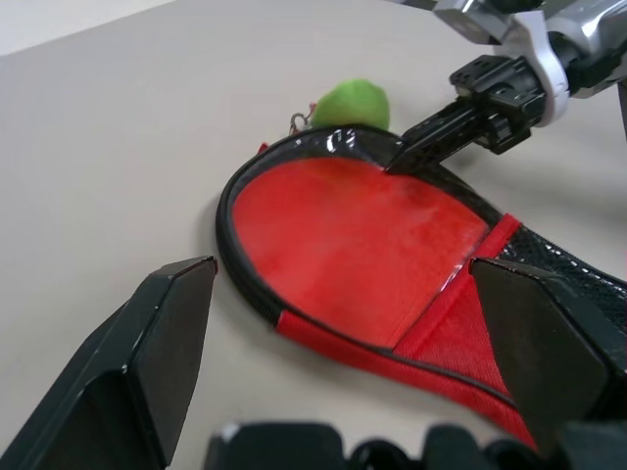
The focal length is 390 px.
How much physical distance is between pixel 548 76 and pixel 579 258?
11.3cm

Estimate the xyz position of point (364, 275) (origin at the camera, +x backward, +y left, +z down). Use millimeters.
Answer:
(-217, -29, 22)

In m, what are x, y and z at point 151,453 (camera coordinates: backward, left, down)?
(-0.067, 0.029, 0.038)

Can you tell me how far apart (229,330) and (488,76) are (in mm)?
214

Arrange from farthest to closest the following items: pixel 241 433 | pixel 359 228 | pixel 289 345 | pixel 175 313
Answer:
pixel 359 228
pixel 289 345
pixel 175 313
pixel 241 433

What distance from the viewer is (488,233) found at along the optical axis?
9.48 inches

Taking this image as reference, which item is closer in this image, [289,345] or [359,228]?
[289,345]

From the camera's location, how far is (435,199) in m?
0.26

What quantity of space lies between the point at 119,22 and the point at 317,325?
454 mm

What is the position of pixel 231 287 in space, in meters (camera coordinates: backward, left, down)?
(-0.201, 0.042, 0.026)

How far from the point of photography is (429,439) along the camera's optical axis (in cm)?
5.7

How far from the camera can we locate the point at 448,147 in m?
0.26

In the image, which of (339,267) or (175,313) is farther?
(339,267)

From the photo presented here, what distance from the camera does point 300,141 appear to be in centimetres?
27.6

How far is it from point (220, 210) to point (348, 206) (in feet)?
0.27

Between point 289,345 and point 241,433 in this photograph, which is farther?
point 289,345

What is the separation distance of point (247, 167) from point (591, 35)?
221 millimetres

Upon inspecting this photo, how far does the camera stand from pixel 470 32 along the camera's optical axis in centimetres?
24.3

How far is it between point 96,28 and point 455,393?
1.622ft

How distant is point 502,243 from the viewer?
0.23 m

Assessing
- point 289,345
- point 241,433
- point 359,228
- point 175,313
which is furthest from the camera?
point 359,228

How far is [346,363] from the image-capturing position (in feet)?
0.57

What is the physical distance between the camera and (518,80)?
229 millimetres
